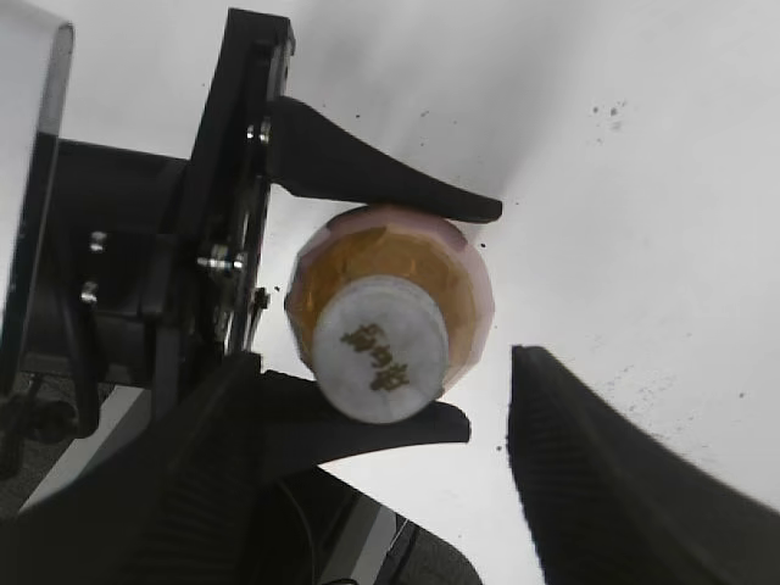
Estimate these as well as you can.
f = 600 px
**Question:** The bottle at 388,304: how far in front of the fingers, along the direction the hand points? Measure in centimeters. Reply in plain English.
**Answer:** The gripper's remaining advance to be level with the bottle at 388,304 is 0.9 cm.

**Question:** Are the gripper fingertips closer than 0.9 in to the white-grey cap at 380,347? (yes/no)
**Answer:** Yes

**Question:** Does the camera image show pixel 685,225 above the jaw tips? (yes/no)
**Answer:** Yes.

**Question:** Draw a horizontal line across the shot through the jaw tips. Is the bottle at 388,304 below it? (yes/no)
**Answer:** No.

